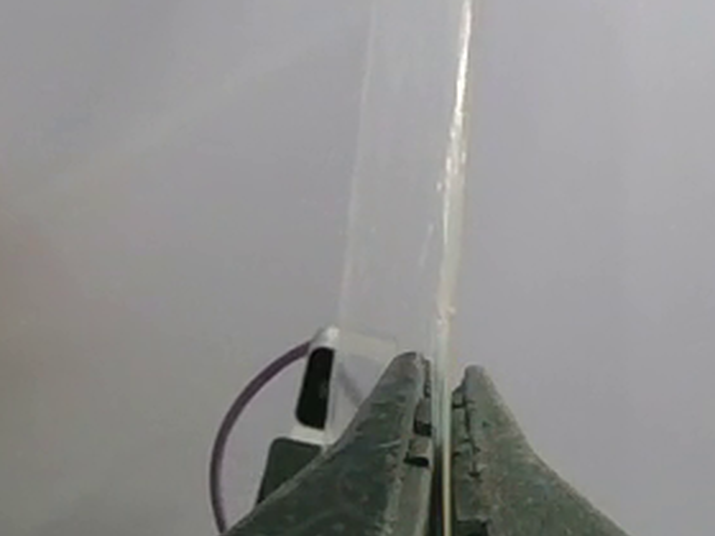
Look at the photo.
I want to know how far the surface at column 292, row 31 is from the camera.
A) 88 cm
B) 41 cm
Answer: A) 88 cm
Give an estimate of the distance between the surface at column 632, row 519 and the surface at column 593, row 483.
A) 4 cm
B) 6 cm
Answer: A) 4 cm
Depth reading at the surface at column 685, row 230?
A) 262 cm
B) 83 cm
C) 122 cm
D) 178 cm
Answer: B) 83 cm
